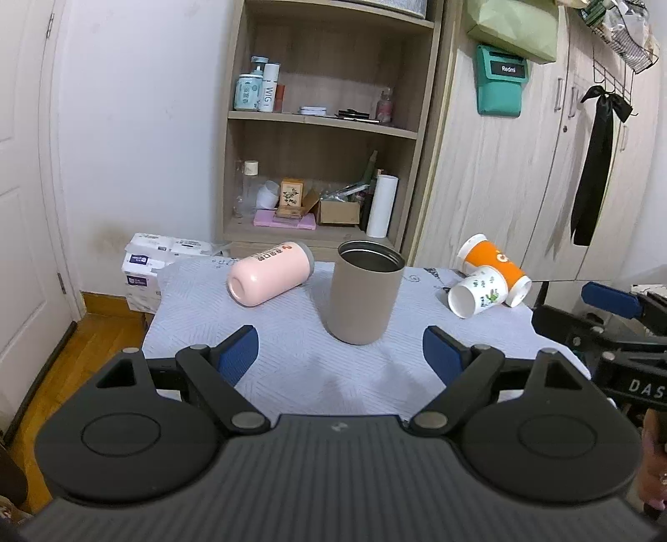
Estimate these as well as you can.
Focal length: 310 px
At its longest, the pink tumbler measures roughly 12.0cm.
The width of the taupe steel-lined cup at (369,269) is 6.9cm.
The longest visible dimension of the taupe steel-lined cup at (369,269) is 11.8cm.
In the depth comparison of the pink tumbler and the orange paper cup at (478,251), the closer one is the pink tumbler.
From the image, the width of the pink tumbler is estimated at 5.6cm.
